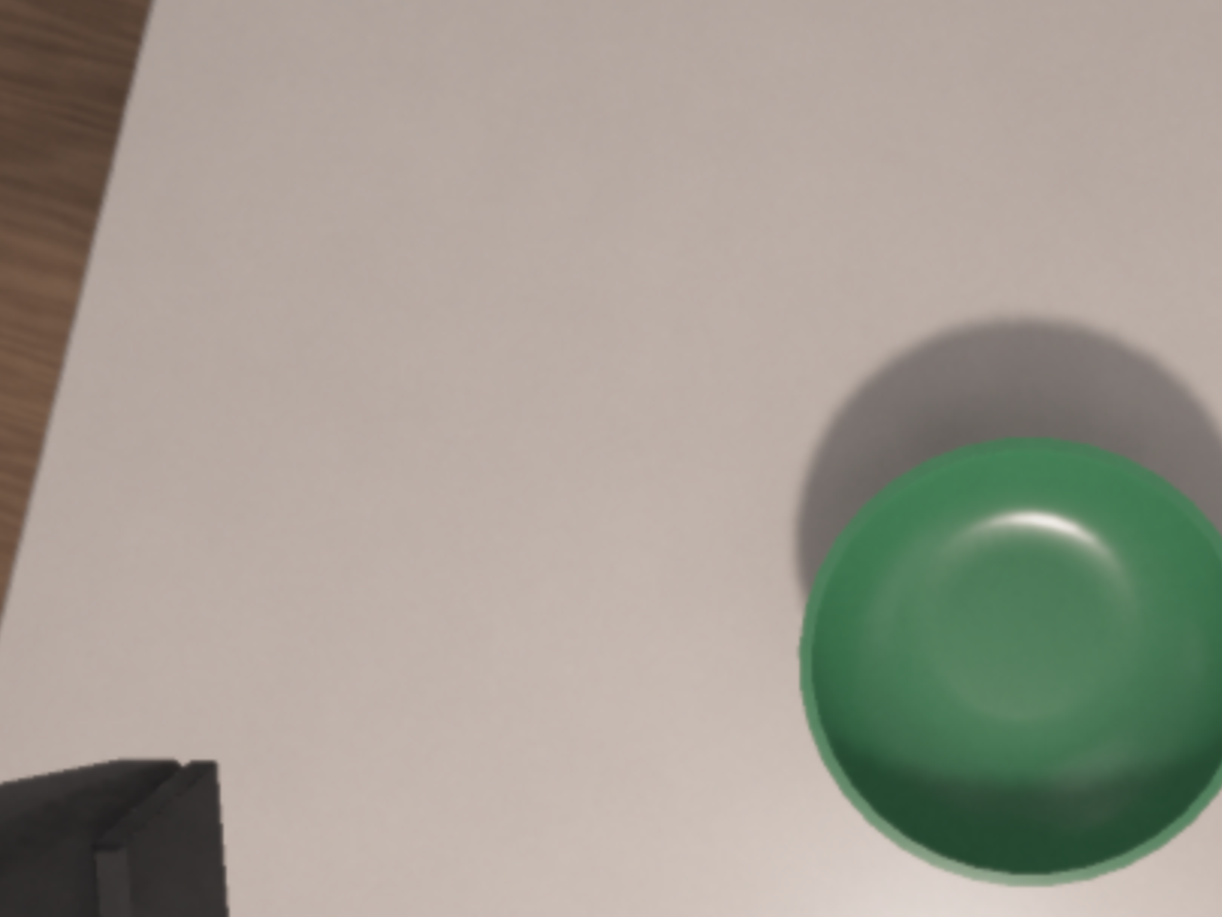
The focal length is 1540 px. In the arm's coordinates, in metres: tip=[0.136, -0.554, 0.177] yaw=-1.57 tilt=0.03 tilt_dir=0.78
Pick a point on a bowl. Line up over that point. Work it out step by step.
Bowl: pixel (1030, 662)
Where the gripper would land: (861, 417)
Offset right in the image ≈ 0.040 m
Offset up in the image ≈ -0.060 m
Image right, in the arm's axes = (cos(yaw), sin(yaw)) = (cos(-1.57), sin(-1.57)) = (0.001, -1.000)
Image up, in the arm's axes = (-sin(yaw), cos(yaw)) = (1.000, 0.001)
Move = offset right × image right + offset up × image up = 0.040 × (0.001, -1.000) + (-0.060) × (1.000, 0.001) = (-0.060, -0.040) m
Goal = tip + move = (0.136, -0.554) + (-0.060, -0.040) = (0.076, -0.594) m
Distance to move = √((-0.060)² + (-0.040)²) = 0.072 m
Lined up to begin with (within 0.02 m)? 0.072 ≥ 0.02, so no
